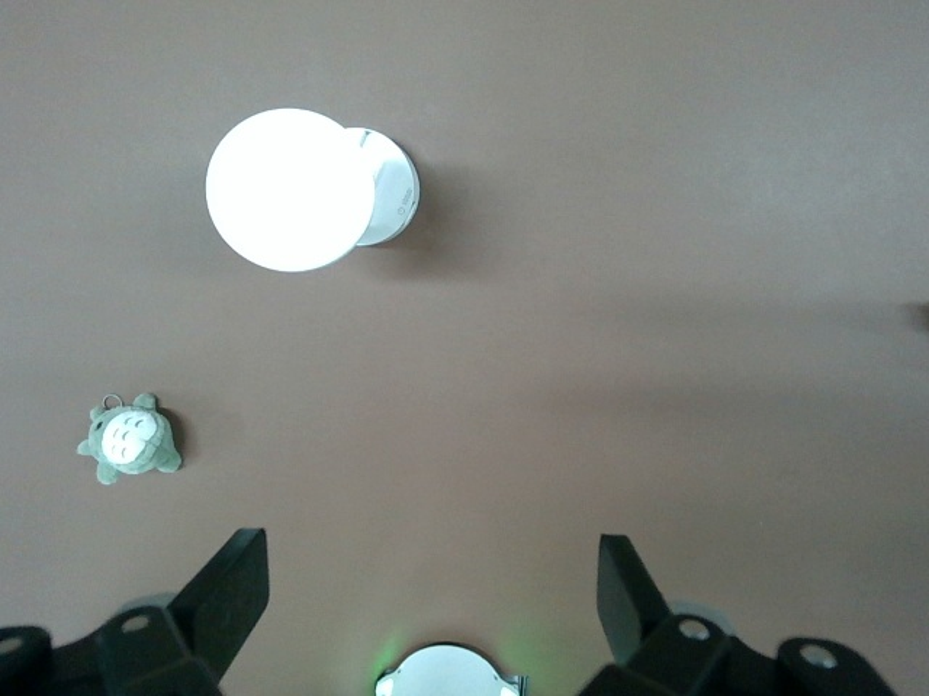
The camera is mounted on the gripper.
Query: Distance of the white lamp located at (305, 189) from the lens? Use centimetres.
Result: 39.4
Query: Do you know how wide the white lamp located at (305, 189) is? Use centimetres.
Result: 11.0
